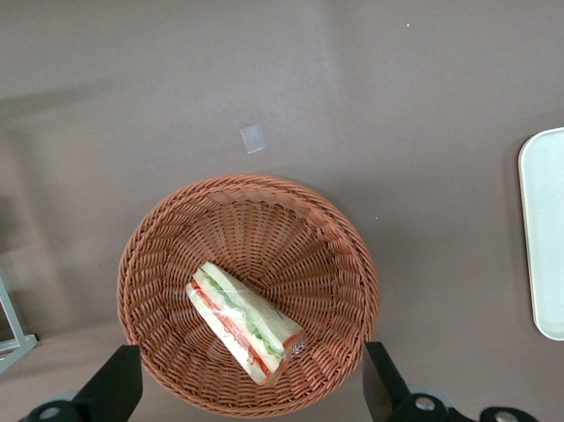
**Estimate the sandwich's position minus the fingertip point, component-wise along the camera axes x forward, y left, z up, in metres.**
(0.214, 0.005, -0.073)

